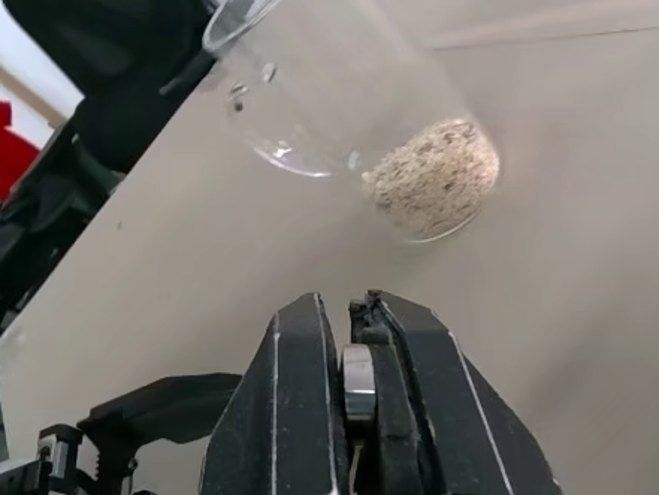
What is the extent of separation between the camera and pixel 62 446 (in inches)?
7.23

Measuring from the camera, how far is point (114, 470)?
194 mm

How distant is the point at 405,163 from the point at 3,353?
1.605ft

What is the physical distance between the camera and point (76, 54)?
1.083 m

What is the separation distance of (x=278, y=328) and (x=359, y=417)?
18mm

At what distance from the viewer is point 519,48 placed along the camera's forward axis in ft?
0.939

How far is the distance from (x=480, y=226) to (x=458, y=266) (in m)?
0.019

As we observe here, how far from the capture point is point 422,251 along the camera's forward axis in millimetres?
250

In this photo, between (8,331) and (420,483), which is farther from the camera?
(8,331)

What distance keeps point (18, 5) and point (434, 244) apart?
107.9 cm

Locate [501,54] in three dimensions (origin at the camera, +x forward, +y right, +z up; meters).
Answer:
(0.292, 0.082, 0.093)

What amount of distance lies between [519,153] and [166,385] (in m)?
0.164

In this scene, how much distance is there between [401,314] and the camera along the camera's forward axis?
8.4 centimetres

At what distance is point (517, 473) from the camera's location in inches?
2.41

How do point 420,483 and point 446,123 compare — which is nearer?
point 420,483

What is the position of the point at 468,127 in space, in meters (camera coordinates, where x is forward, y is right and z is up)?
(0.245, 0.056, 0.048)

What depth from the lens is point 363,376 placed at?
0.236ft

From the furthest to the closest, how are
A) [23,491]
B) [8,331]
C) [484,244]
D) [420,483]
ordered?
[8,331]
[484,244]
[23,491]
[420,483]

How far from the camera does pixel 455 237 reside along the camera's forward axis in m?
0.243

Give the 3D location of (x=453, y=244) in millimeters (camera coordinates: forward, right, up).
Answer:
(241, 49, 1)

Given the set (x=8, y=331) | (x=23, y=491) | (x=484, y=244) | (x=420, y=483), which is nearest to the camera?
(x=420, y=483)

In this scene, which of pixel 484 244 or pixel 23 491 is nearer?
pixel 23 491
